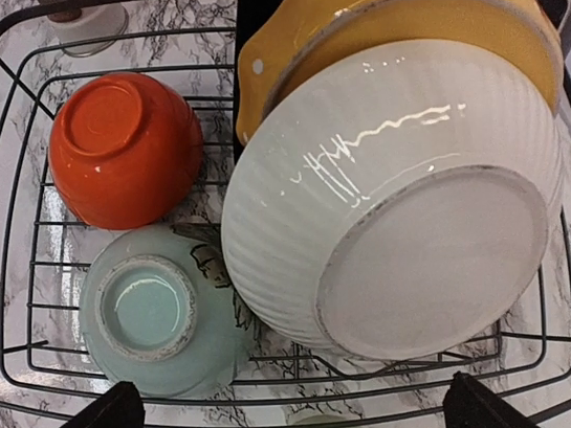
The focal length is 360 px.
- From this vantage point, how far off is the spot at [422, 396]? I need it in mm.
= 236
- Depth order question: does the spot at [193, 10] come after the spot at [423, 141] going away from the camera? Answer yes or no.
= Yes
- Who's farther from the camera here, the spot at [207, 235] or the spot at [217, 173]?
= spot at [217, 173]
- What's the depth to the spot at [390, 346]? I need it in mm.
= 172
